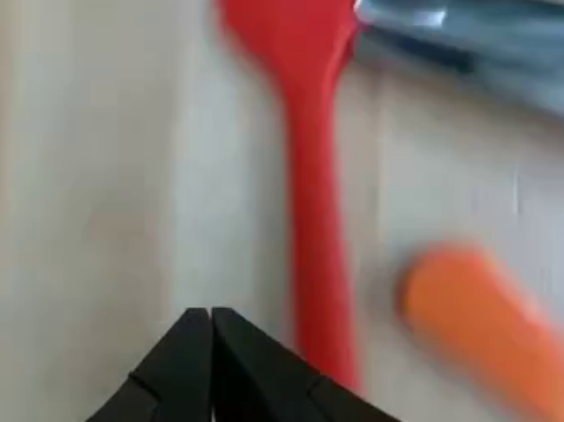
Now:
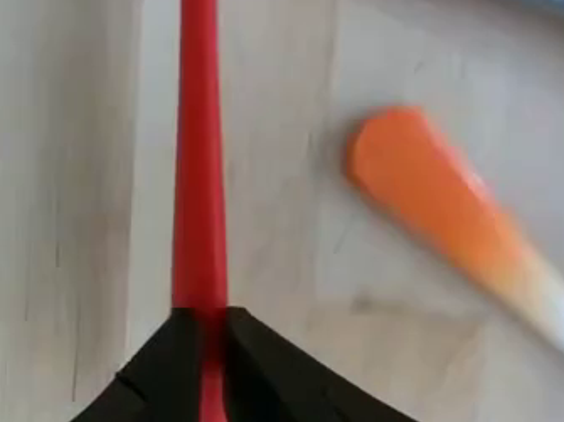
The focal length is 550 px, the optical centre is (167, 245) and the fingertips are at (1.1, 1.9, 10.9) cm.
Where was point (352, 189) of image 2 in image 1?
[409, 331]
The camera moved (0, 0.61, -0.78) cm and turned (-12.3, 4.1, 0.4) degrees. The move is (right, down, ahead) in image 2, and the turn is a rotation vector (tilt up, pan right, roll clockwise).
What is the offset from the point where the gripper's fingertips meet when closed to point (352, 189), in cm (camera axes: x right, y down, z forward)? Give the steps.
Match in image 1: (409, 331)
Lens distortion: small, but the shift is too small to rely on once the turn is undone
Depth by eye: about 13.2 cm
Right of the camera = (x - centre x) * depth / focal length = (352 - 167) * 13.2 / 550 = 4.4 cm
Down from the camera = (y - centre y) * depth / focal length = (189 - 245) * 13.2 / 550 = -1.3 cm
From the fingertips = (right, down, depth) - fingertips = (4.4, -1.3, 13.2) - (1.1, 1.9, 10.9) = (3.3, -3.2, 2.3) cm
If I closed now, would that point be between the fingertips? no
